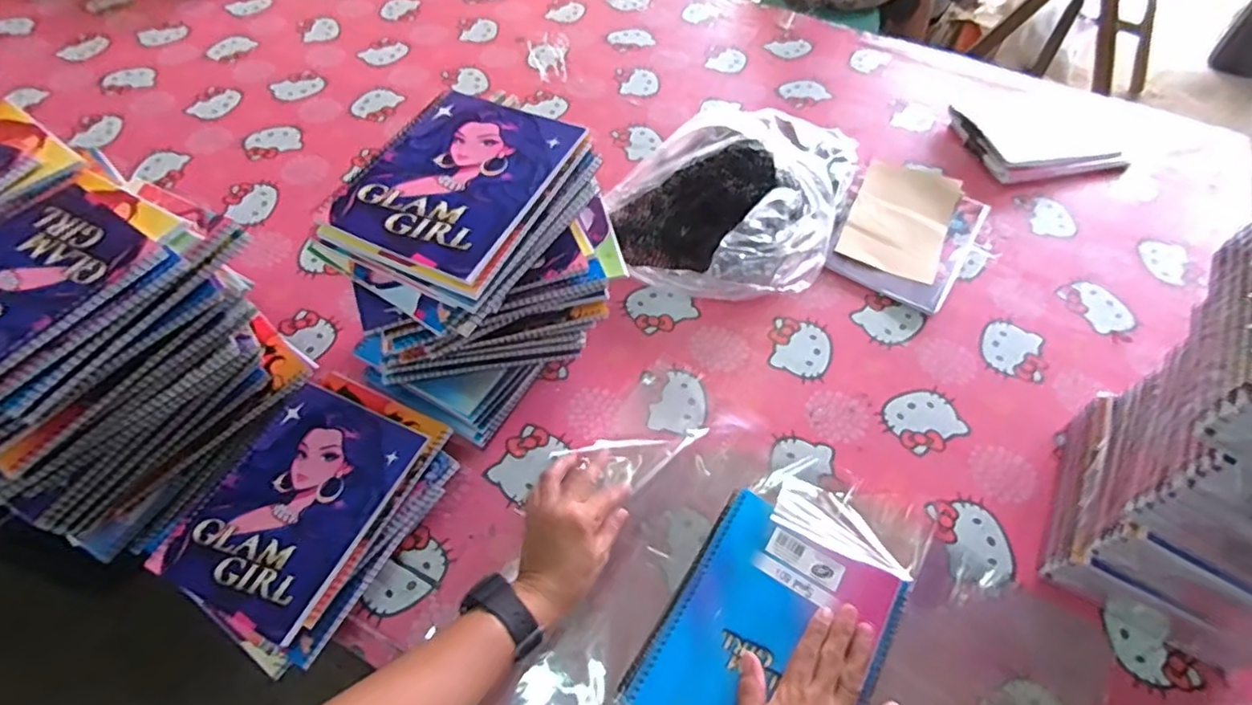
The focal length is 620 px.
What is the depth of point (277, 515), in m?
0.542
